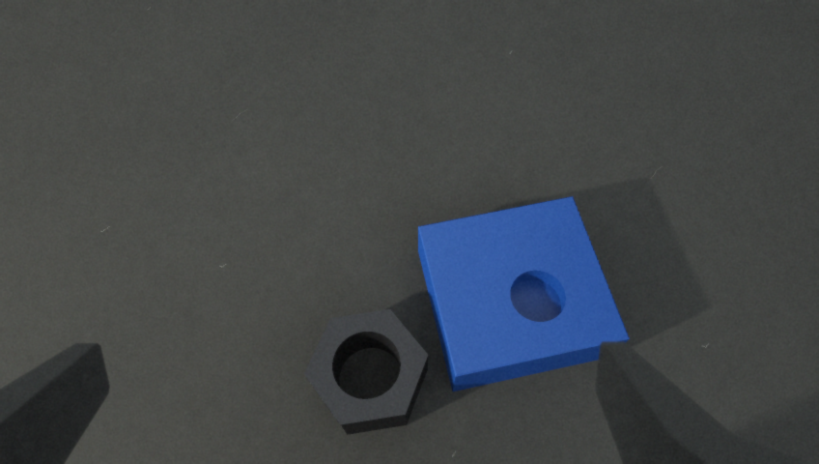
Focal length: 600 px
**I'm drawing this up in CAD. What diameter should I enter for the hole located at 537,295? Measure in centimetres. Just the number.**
2.0

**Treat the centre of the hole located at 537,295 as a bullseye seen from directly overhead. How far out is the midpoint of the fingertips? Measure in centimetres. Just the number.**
7.9

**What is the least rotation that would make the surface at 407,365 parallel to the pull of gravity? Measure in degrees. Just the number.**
90

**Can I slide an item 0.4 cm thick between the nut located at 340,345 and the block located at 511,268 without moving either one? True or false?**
True

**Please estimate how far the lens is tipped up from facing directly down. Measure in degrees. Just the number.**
28

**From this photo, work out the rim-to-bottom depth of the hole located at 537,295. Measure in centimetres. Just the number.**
0.9

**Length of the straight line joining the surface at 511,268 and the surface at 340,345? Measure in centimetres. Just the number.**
7.0

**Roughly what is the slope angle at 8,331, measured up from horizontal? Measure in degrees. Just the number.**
0

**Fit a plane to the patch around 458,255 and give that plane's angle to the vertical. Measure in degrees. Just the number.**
90

